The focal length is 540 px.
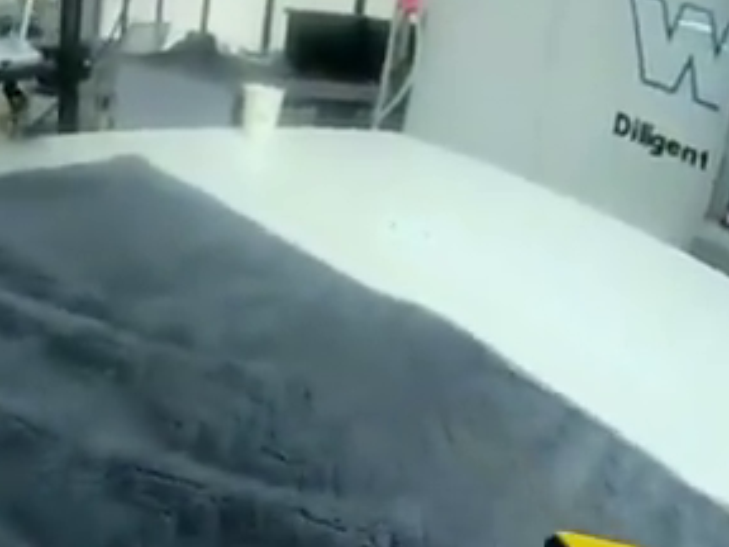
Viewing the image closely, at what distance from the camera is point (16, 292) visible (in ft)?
0.921

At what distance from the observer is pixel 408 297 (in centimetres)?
41.3

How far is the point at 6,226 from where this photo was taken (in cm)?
35.9

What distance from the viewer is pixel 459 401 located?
0.287 m

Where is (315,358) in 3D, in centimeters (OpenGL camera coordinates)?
(-2.7, -4.7, -29.5)

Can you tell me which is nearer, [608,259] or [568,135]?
[608,259]

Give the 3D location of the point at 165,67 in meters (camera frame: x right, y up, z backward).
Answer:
(-0.960, 1.072, -2.465)

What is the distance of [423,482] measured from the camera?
8.81 inches

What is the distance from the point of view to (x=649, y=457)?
284 millimetres

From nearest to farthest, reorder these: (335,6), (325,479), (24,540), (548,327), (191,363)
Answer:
(24,540) < (325,479) < (191,363) < (548,327) < (335,6)

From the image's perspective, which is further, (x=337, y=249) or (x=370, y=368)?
(x=337, y=249)

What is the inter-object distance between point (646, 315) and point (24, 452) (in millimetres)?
563

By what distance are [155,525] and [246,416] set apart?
0.076 metres

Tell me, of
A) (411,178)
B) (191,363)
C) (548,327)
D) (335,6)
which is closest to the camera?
(191,363)

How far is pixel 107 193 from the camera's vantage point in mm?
462

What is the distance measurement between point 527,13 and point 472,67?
440mm

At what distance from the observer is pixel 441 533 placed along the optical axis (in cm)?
19.9

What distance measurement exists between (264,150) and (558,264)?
457 millimetres

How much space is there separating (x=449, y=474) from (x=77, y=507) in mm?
159

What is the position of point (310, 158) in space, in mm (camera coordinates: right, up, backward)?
(-78, 174, -800)

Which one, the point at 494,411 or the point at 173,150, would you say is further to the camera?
the point at 173,150

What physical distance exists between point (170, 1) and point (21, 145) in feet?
19.017

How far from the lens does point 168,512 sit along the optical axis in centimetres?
17.6
